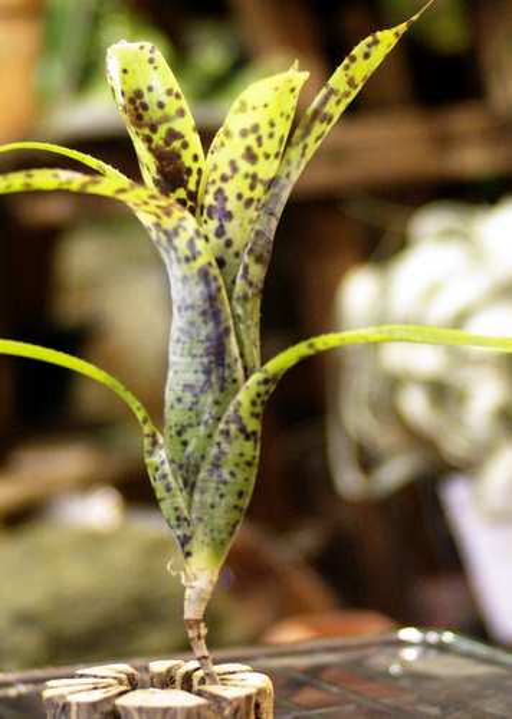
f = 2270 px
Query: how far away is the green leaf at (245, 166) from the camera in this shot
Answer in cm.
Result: 56.7
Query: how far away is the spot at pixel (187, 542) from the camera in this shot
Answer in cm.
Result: 56.4
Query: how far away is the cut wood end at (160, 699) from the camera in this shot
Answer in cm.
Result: 53.5
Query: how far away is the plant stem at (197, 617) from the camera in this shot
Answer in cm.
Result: 55.7
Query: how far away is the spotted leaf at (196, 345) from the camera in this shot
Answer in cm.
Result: 55.9
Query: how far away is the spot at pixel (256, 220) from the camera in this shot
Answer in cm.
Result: 56.8
